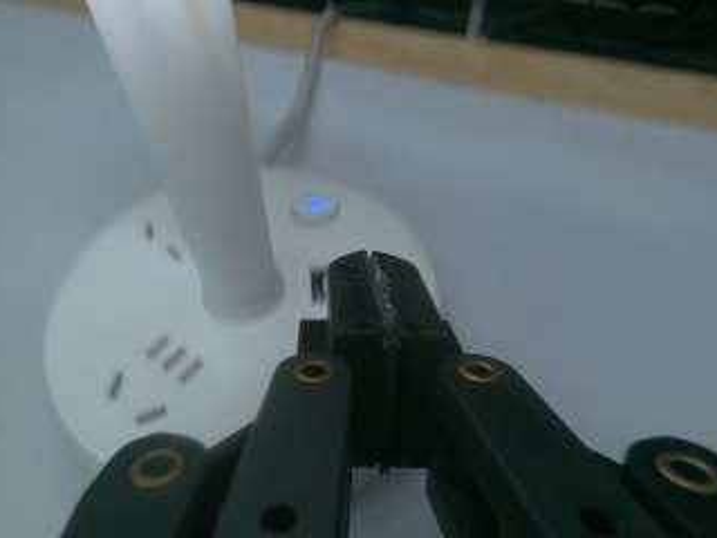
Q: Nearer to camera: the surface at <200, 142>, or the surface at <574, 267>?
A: Looks like the surface at <200, 142>.
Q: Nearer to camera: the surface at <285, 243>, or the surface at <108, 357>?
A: Looks like the surface at <108, 357>.
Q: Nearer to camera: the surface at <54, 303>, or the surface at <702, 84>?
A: Looks like the surface at <54, 303>.
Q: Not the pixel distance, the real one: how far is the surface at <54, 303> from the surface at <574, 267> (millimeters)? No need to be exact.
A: About 181 millimetres, straight-line.
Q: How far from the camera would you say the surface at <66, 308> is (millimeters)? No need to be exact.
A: I'd estimate 136 millimetres.
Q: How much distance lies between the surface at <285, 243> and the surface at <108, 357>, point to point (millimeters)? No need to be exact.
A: 61 millimetres
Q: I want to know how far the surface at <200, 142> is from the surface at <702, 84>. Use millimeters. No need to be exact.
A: Best guess: 342 millimetres.
